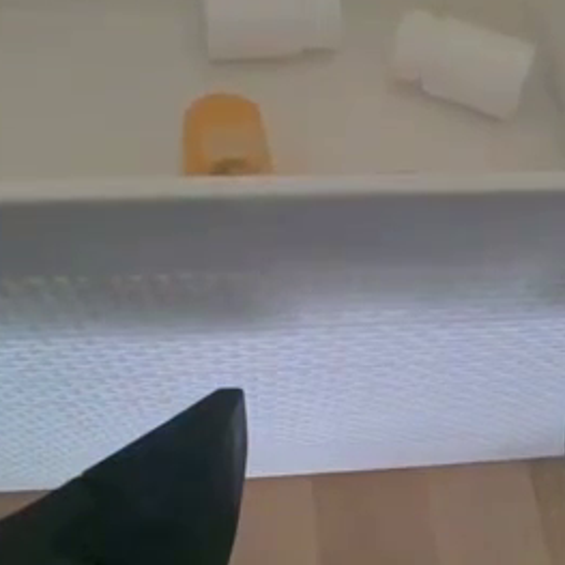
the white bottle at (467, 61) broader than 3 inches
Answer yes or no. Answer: no
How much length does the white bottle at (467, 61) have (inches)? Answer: 2.8 inches
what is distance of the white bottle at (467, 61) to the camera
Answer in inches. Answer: 14.3 inches
